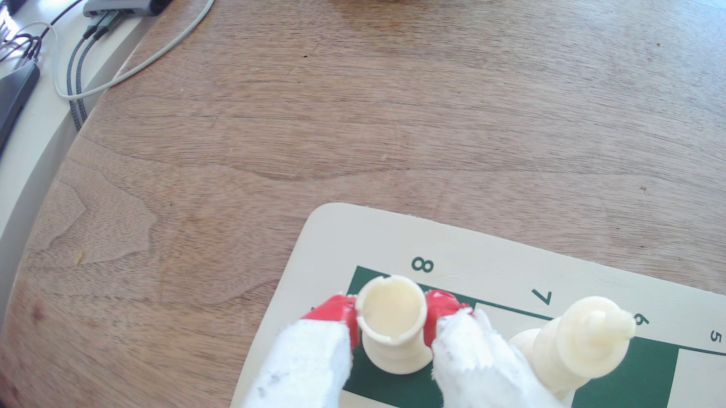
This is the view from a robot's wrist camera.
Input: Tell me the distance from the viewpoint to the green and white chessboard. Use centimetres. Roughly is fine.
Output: 12 centimetres.
